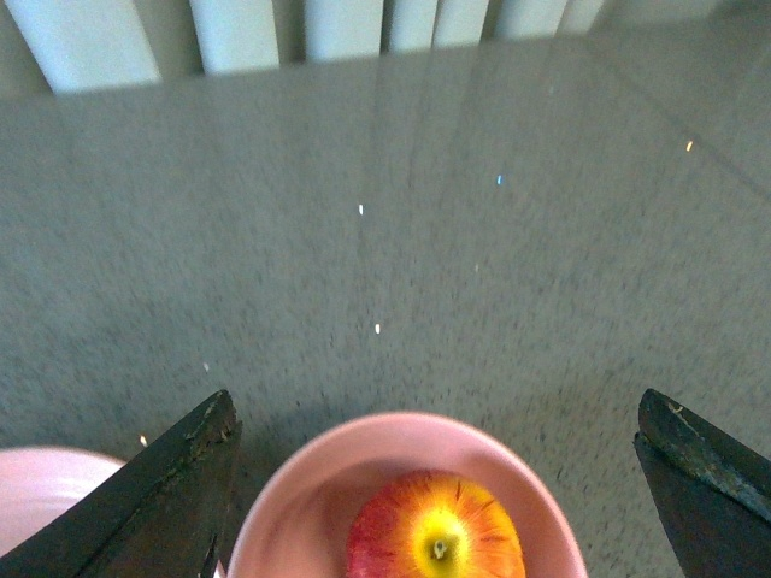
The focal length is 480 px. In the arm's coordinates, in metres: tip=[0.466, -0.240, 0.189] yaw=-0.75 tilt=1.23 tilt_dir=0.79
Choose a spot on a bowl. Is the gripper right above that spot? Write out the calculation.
Bowl: pixel (300, 500)
Spot straight below the gripper: (374, 527)
Error right in the picture ≈ -0.028 m
Error up in the picture ≈ 0.014 m
Picture right, in the arm's axes = (cos(yaw), sin(yaw)) = (cos(-0.75), sin(-0.75)) = (0.732, -0.682)
Picture up, in the arm's axes = (-sin(yaw), cos(yaw)) = (0.682, 0.732)
Move = error right × picture right + error up × picture up = -0.028 × (0.732, -0.682) + 0.014 × (0.682, 0.732) = (-0.011, 0.029) m
Goal = tip + move = (0.466, -0.240) + (-0.011, 0.029) = (0.455, -0.211) m
Distance to move = √((-0.011)² + 0.029²) = 0.031 m
Lined up (within 0.02 m)? 0.031 ≥ 0.02, so no
